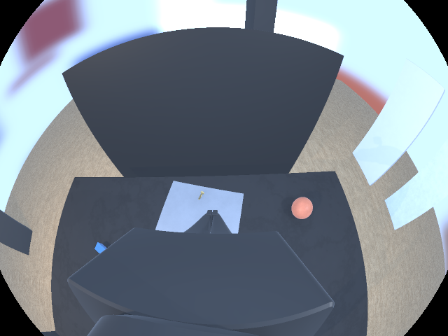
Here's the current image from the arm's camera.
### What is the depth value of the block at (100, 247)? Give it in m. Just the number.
0.311

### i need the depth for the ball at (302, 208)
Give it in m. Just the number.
0.379

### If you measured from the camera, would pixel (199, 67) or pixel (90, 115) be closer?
pixel (199, 67)

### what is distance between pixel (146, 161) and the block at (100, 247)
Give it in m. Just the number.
0.606

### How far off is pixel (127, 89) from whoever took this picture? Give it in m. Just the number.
0.473

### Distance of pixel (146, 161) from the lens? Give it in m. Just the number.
0.839

